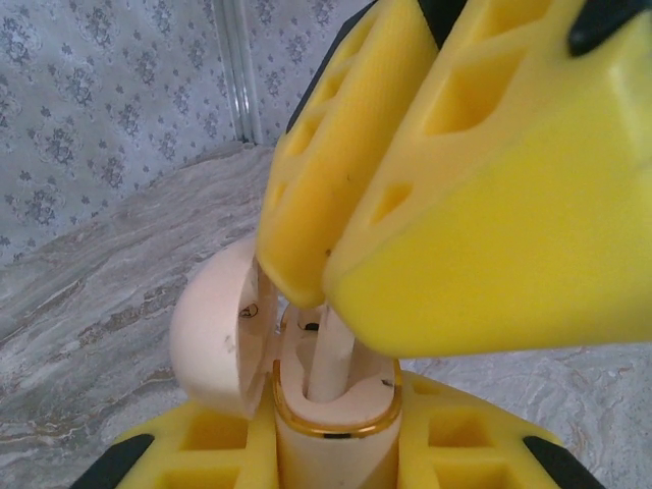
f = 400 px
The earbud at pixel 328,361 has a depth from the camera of 6.3 cm.
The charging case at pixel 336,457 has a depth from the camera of 5.8 cm.
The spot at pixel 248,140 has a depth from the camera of 86.3 cm.
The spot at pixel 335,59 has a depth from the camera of 8.9 cm.
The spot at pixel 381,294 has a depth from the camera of 4.4 cm.
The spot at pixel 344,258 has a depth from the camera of 4.6 cm.
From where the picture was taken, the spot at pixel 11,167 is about 49.4 cm away.
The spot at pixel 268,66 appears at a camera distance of 77.3 cm.
